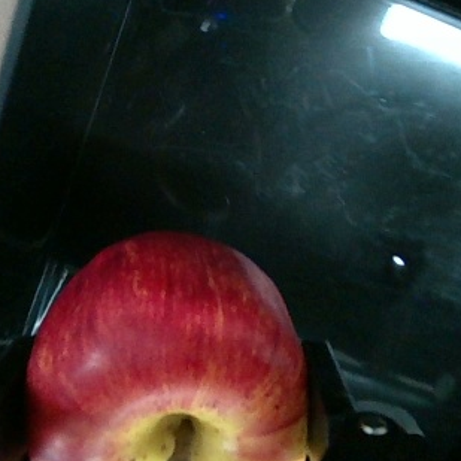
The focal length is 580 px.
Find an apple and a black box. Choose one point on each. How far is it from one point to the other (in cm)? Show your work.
Apple: pixel (167, 360), depth: about 12.2 cm
Black box: pixel (322, 126), depth: about 24.5 cm
Difference in the image plane: about 8.1 cm
Depth difference = 24.5 - 12.2 = 12.3 cm
Distance = sqrt(difference in the image plane^2 + depth difference^2) = sqrt(8.1^2 + 12.3^2) = 14.7 cm
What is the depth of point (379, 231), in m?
0.258
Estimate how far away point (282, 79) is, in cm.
24.1
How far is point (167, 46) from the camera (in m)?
0.239
